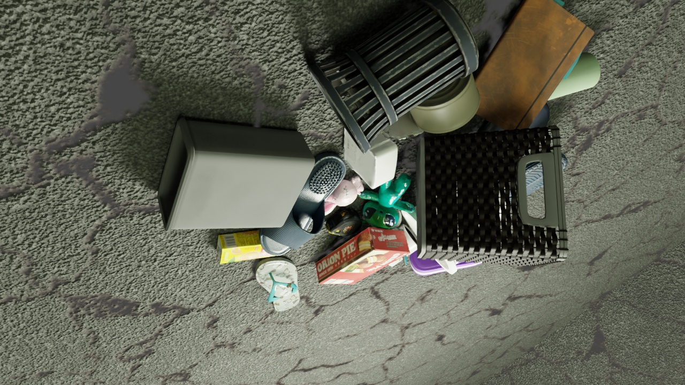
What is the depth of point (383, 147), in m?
0.89
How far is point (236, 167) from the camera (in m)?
0.82
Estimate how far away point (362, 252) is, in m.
1.17
